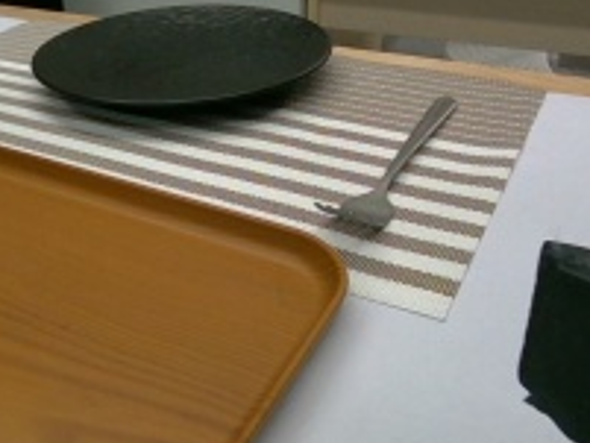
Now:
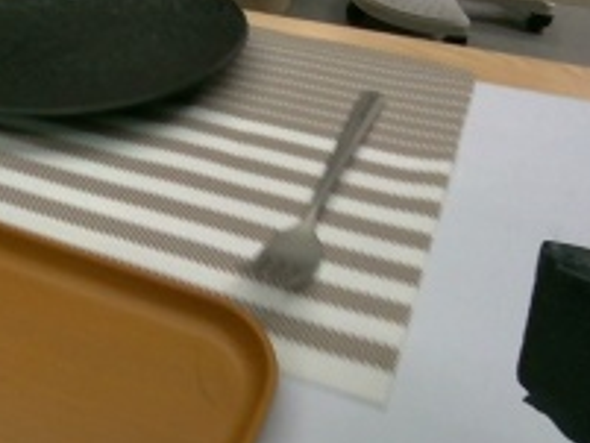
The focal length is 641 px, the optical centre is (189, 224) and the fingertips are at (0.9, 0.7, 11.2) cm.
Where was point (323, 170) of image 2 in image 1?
[395, 154]
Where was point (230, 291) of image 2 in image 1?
[311, 233]
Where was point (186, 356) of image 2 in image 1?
[270, 276]
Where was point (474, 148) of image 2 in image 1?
[541, 141]
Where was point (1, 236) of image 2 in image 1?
[115, 190]
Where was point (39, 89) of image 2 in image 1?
[147, 91]
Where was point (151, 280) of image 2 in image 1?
[243, 220]
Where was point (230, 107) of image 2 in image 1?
[314, 109]
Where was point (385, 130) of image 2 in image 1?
[456, 127]
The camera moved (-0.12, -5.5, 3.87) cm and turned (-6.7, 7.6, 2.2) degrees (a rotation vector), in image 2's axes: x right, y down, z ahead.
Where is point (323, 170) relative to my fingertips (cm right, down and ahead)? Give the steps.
Same point in image 1: (395, 154)
Lens distortion: small
With the camera's turn undone = (395, 154) rotated by (6.7, -7.6, -2.2) degrees = (303, 74)
Shift in y = 74 - 170 = -96 px
Pixels from centre = 74 - 224 = -150 px
Depth = (focal length * move down - pixels from centre * move ahead) / shift = (641 * (-5.5) - (-150) * 3.87) / (-96) = (-3525.5 - (-580.5)) / (-96) = -2945 / (-96) = 30.7 cm
Right of the camera = (x - centre x) * depth / focal length = (323 - 189) * 30.7 / 641 = 6.4 cm
Down from the camera = (y - centre y) * depth / focal length = (170 - 224) * 30.7 / 641 = -2.6 cm
From the fingertips = (right, down, depth) - fingertips = (6.4, -2.6, 30.7) - (0.9, 0.7, 11.2) = (5.5, -3.3, 19.5) cm
Would the fingertips close on that exact spot? no
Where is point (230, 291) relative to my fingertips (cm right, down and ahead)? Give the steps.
Same point in image 1: (311, 233)
Lens distortion: small
With the camera's turn undone = (311, 233) rotated by (6.7, -7.6, -2.2) degrees = (224, 155)
Shift in y = 155 - 291 = -136 px
Pixels from centre = 155 - 224 = -69 px
Depth = (focal length * move down - pixels from centre * move ahead) / shift = (641 * (-5.5) - (-69) * 3.87) / (-136) = (-3525.5 - (-267.03)) / (-136) = -3258.47 / (-136) = 24.0 cm
Right of the camera = (x - centre x) * depth / focal length = (230 - 189) * 24.0 / 641 = 1.5 cm
Down from the camera = (y - centre y) * depth / focal length = (291 - 224) * 24.0 / 641 = 2.5 cm
From the fingertips = (right, down, depth) - fingertips = (1.5, 2.5, 24.0) - (0.9, 0.7, 11.2) = (0.6, 1.8, 12.8) cm
Would the fingertips close on that exact spot? no
